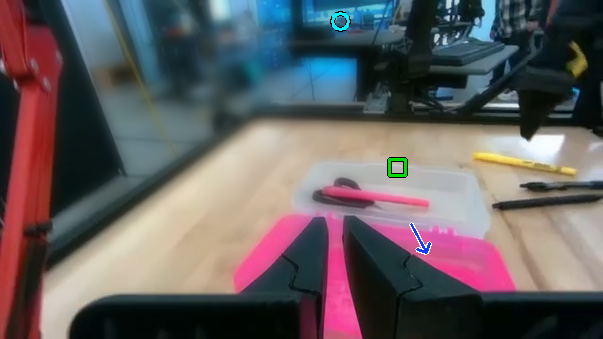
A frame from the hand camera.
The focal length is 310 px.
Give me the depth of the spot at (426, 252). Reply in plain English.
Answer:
31 centimeters or so.
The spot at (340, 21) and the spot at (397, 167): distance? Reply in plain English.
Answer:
They're about 97 centimeters apart.
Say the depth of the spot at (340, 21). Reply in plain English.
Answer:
About 120 centimeters.
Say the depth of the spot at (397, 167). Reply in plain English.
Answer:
Maybe 43 centimeters.
